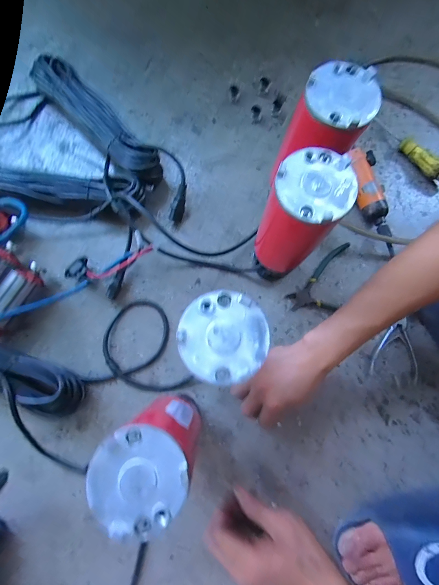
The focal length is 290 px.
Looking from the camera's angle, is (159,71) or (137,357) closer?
(137,357)

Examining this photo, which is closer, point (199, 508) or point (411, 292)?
point (411, 292)

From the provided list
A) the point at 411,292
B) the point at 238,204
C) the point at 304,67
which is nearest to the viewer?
the point at 411,292

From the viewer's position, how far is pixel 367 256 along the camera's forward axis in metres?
0.503

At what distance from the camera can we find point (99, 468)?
217mm

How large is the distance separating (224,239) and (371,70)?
293 millimetres

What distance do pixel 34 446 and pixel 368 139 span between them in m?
0.775

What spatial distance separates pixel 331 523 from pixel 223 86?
2.544 ft

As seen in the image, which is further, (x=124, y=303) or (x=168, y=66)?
(x=168, y=66)

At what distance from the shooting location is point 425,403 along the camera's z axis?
0.449m

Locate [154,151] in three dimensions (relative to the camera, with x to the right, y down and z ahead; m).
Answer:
(-0.109, -0.237, 0.483)

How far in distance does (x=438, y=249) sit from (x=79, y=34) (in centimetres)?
80.9

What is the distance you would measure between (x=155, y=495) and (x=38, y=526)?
1.148 feet

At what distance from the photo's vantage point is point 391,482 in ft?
1.400

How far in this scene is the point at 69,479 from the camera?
1.399 feet

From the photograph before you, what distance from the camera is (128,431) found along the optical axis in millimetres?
221

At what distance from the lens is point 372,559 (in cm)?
38.0

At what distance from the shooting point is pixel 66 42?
0.611 metres

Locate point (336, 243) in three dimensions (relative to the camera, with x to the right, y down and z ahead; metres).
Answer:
(0.204, -0.086, 0.503)

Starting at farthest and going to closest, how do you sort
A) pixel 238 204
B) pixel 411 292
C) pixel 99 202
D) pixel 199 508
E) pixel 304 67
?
1. pixel 304 67
2. pixel 238 204
3. pixel 99 202
4. pixel 199 508
5. pixel 411 292

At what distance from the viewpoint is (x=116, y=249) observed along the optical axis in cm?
50.4

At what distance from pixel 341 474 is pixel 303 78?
0.709 meters

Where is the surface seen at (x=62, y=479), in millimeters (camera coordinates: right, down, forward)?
(-232, 277, 428)
